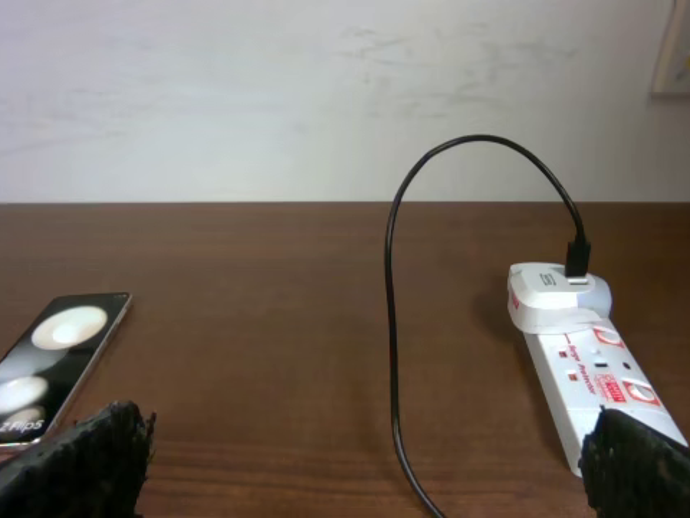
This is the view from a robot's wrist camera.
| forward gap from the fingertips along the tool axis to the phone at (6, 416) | 167 mm |
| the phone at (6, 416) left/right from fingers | left 249 mm |
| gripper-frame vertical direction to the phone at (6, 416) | down |
